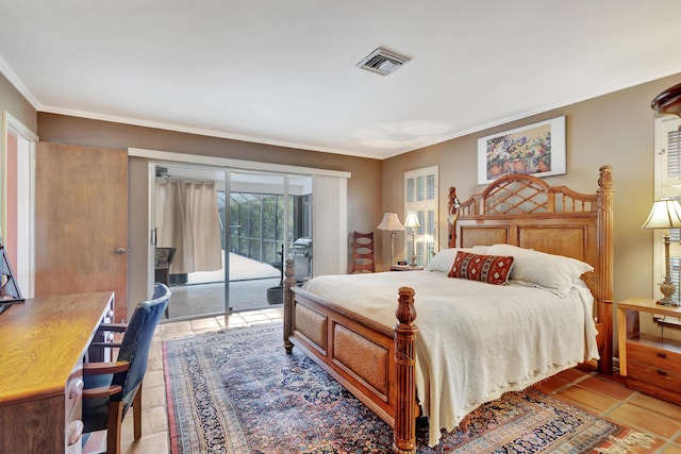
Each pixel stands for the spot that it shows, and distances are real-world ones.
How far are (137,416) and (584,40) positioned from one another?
3.71 metres

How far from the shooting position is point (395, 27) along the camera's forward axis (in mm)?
2105

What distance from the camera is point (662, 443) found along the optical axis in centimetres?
190

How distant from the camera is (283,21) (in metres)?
2.07

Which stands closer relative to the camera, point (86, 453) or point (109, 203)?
point (86, 453)

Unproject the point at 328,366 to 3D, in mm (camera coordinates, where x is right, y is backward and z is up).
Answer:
(-93, -2525, -1055)

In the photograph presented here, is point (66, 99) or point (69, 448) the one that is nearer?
point (69, 448)

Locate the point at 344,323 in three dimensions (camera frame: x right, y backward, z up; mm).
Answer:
(26, -2348, -681)

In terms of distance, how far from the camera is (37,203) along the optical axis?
11.3 feet

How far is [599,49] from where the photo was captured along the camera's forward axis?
2.37m

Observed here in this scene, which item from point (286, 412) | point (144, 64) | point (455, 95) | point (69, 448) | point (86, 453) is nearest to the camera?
point (69, 448)

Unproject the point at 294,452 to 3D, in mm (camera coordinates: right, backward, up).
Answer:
(-252, -1813, -1226)

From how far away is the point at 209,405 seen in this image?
7.55ft

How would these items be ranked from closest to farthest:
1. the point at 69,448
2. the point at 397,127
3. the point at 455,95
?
the point at 69,448, the point at 455,95, the point at 397,127

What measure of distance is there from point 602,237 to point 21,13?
4417mm

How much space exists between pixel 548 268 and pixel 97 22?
362 centimetres

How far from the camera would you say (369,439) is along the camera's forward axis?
6.27 feet

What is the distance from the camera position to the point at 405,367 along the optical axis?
169 centimetres

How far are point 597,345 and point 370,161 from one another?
4174 millimetres

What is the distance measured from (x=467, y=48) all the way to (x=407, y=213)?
325cm

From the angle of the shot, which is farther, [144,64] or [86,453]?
[144,64]

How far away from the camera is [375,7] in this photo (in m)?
1.92

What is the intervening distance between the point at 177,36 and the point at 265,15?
2.22 ft
